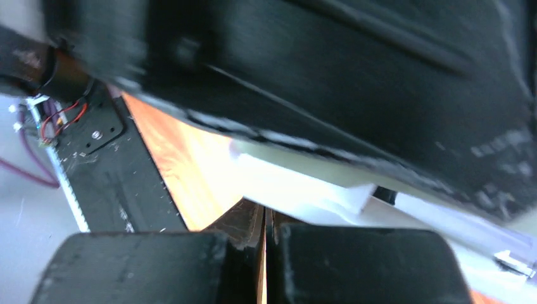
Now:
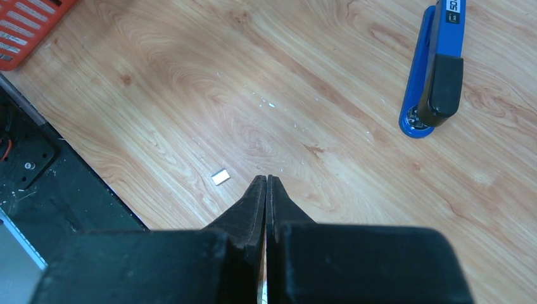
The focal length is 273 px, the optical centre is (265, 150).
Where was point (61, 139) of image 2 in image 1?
[130, 117]
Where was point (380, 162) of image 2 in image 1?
hidden
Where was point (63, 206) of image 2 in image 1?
[116, 182]
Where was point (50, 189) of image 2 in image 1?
[108, 162]
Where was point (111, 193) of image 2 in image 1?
[163, 187]
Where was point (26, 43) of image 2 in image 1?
hidden
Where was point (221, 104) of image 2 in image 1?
hidden
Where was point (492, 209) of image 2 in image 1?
out of view
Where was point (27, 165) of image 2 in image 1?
[95, 133]
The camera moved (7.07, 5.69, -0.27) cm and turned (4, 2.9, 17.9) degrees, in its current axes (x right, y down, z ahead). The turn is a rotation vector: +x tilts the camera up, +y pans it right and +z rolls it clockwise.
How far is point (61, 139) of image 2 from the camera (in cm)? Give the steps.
Same point in image 1: (130, 117)
Lens distortion: small
With the camera's turn undone = (130, 117) rotated by (-4, -2.9, -17.9) degrees = (112, 182)
Parallax in x = 112 - 61 = 51 px
Pixels from centre = 112 - 265 = -153 px
Depth = (focal length * move right - pixels from centre * move ahead) / parallax = (273 * 7.07 - (-153) * (-0.27)) / 51 = (1930.11 - 41.31) / 51 = 1888.8 / 51 = 37.0 cm
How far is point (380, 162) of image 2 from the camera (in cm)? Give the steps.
Same point in image 1: hidden, so can't triangulate
Depth by eye: about 30.2 cm
